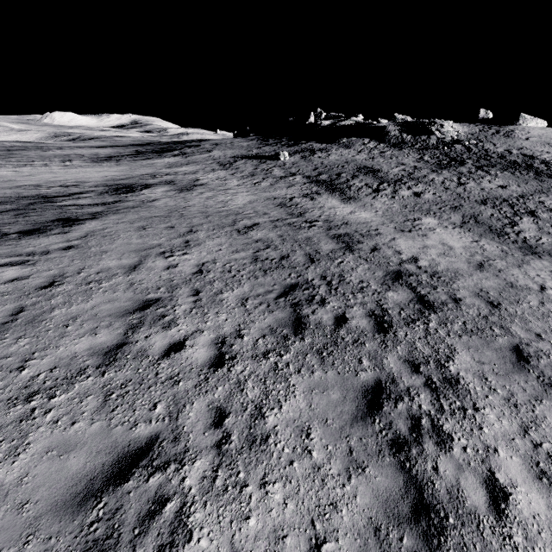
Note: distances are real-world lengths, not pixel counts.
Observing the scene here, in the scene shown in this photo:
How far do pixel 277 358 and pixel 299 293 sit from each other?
109 inches

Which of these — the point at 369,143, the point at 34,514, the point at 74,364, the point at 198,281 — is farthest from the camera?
the point at 369,143

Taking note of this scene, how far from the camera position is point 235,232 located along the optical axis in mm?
12789

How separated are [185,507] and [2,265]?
9520 mm

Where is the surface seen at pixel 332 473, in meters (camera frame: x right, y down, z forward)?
(0.81, 2.84, 3.97)

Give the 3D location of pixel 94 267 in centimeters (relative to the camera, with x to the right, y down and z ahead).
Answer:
(-583, -26, 886)

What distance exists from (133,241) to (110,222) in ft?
9.43

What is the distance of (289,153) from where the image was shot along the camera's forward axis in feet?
127

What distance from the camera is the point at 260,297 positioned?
26.5 ft

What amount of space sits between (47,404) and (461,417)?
7.04 meters

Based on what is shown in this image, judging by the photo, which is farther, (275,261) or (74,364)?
(275,261)

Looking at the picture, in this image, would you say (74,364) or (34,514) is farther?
(74,364)

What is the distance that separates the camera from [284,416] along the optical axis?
4.70 metres

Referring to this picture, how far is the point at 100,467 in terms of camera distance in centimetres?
373

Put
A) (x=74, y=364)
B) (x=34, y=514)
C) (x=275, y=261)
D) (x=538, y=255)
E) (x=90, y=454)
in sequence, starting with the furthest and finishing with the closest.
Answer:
(x=538, y=255)
(x=275, y=261)
(x=74, y=364)
(x=90, y=454)
(x=34, y=514)

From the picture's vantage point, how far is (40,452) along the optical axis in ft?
12.6

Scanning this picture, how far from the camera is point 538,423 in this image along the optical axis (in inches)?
195

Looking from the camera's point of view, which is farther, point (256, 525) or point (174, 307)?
point (174, 307)

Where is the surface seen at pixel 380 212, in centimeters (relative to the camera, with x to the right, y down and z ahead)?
(682, -413, 1797)

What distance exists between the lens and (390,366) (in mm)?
5875

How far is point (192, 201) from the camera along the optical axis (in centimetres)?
1750

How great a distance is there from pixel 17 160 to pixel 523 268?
41.4 meters

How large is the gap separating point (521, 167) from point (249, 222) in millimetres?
32115
